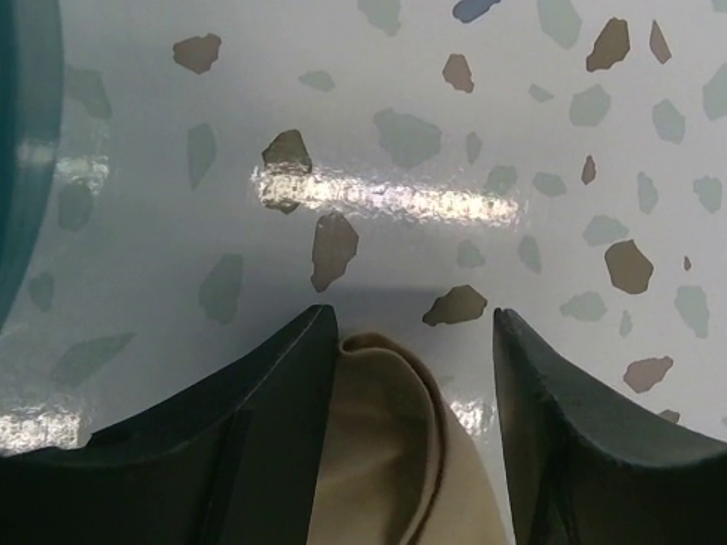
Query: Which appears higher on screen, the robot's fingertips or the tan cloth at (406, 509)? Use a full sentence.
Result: The robot's fingertips are higher in the picture.
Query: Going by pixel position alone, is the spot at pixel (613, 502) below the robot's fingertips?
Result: Yes.
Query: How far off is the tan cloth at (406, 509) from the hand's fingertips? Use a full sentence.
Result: From the fingertips, the distance to the tan cloth comes to 5.3 centimeters.
